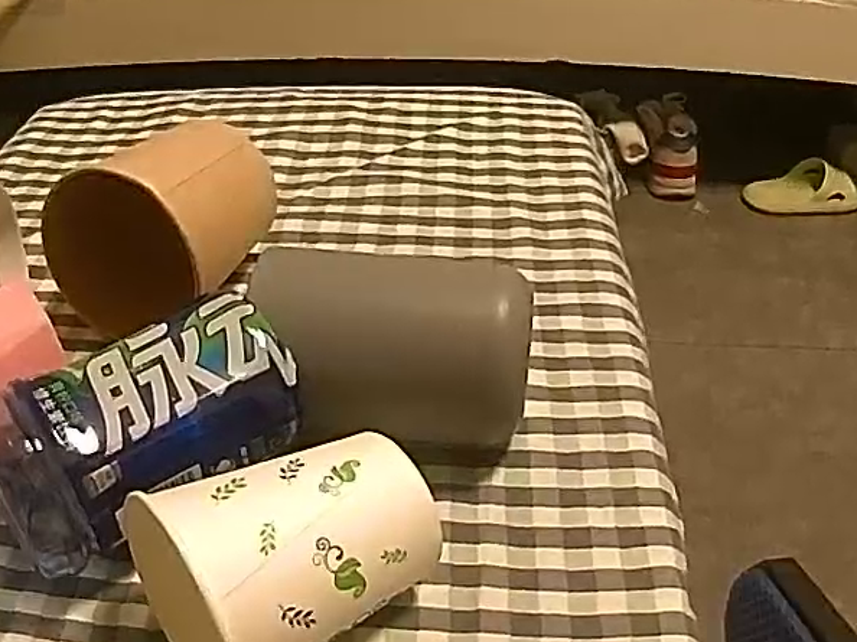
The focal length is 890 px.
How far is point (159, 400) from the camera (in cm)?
28.3
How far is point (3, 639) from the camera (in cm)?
27.4
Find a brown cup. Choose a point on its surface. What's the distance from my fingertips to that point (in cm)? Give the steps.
Where the fingertips would meet: pixel (369, 545), depth ≈ 12.9 cm
Brown cup: pixel (212, 181), depth ≈ 38.6 cm
Ahead = object depth - fingertip depth = 38.6 - 12.9 = 25.7 cm
Right of the fingertips ≈ -6.7 cm
Down from the fingertips ≈ -8.9 cm
Straight-line distance = sqrt(ahead^2 + right^2 + down^2) = sqrt(25.7^2 + (-6.7)^2 + (-8.9)^2) = 28.0 cm
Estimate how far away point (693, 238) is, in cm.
136.5
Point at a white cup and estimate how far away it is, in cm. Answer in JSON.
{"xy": [260, 564], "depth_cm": 23.1}
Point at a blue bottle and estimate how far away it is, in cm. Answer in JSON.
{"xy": [196, 396], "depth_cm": 28.8}
